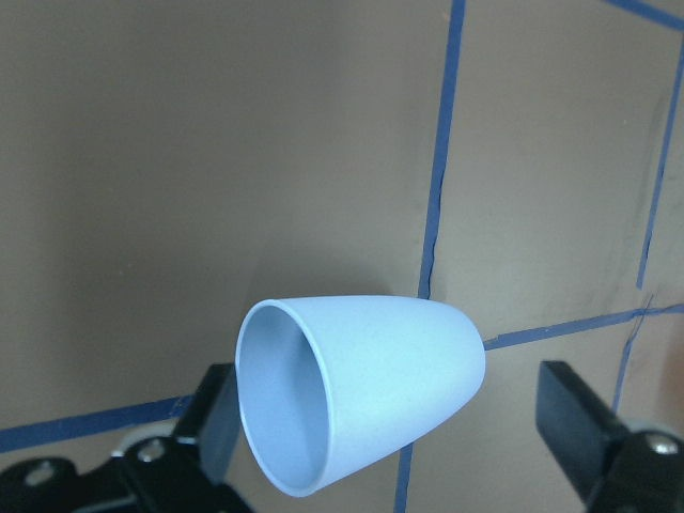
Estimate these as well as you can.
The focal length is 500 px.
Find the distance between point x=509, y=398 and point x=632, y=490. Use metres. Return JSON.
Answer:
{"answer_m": 0.304}
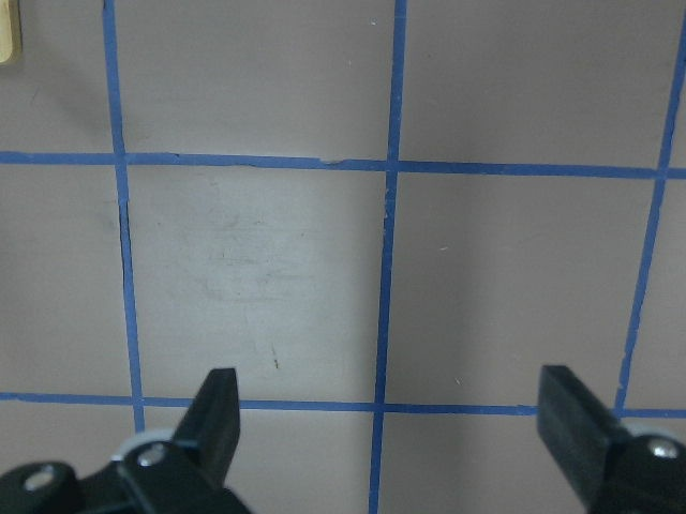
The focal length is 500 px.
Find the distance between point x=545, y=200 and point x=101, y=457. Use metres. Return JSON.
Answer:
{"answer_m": 0.502}
